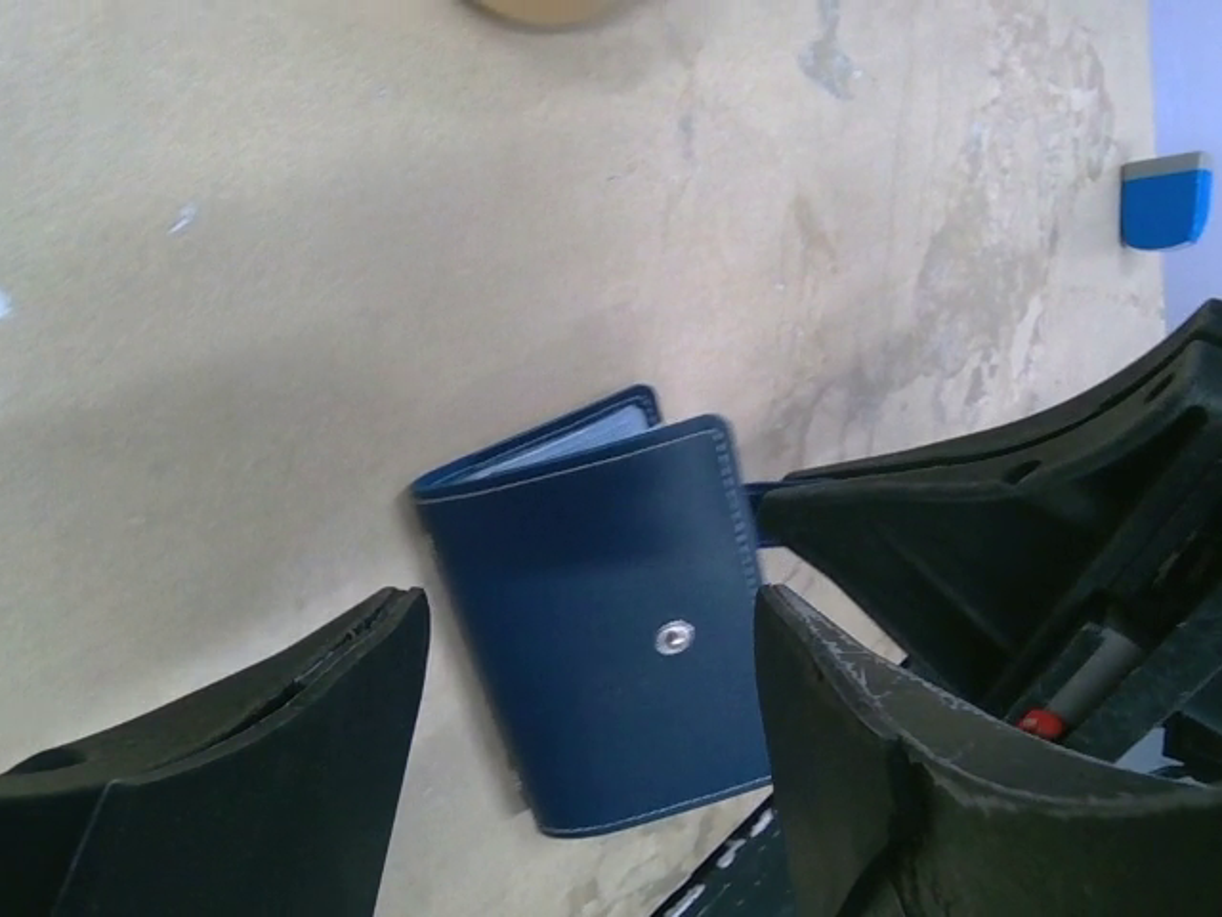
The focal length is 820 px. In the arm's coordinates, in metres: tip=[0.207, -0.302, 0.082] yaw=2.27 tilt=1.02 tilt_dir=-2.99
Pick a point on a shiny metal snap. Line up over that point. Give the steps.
Shiny metal snap: pixel (671, 640)
Spot straight below the gripper: (407, 563)
Gap right in the image ≈ 0.047 m
Gap up in the image ≈ -0.019 m
Image right, in the arm's axes = (cos(yaw), sin(yaw)) = (cos(2.27), sin(2.27)) = (-0.644, 0.765)
Image up, in the arm's axes = (-sin(yaw), cos(yaw)) = (-0.765, -0.644)
Move = gap right × image right + gap up × image up = 0.047 × (-0.644, 0.765) + (-0.019) × (-0.765, -0.644) = (-0.016, 0.048) m
New position = tip + move = (0.207, -0.302) + (-0.016, 0.048) = (0.191, -0.254) m
Distance to move = √((-0.016)² + 0.048²) = 0.051 m
Lined up before the move (within 0.02 m)? 0.051 ≥ 0.02, so no
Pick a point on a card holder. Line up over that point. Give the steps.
Card holder: pixel (587, 520)
Spot straight below the gripper: (407, 563)
Gap right in the image ≈ 0.027 m
Gap up in the image ≈ 0.012 m
Image right, in the arm's axes = (cos(yaw), sin(yaw)) = (cos(2.27), sin(2.27)) = (-0.644, 0.765)
Image up, in the arm's axes = (-sin(yaw), cos(yaw)) = (-0.765, -0.644)
Move = gap right × image right + gap up × image up = 0.027 × (-0.644, 0.765) + 0.012 × (-0.765, -0.644) = (-0.027, 0.013) m
New position = tip + move = (0.207, -0.302) + (-0.027, 0.013) = (0.180, -0.289) m
Distance to move = √((-0.027)² + 0.013²) = 0.030 m
Lined up before the move (within 0.02 m)? 0.030 ≥ 0.02, so no
